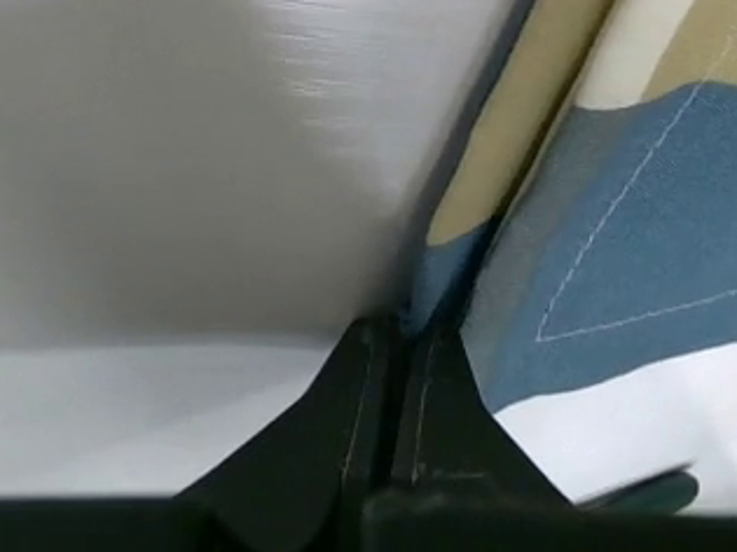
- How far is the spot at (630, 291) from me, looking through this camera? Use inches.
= 6.5
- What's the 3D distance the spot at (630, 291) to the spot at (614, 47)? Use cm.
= 6.8
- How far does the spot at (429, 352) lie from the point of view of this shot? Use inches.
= 5.0
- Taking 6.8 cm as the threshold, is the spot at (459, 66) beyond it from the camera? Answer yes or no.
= yes
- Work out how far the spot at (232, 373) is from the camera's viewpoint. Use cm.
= 14.1
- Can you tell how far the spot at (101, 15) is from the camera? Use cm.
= 8.1
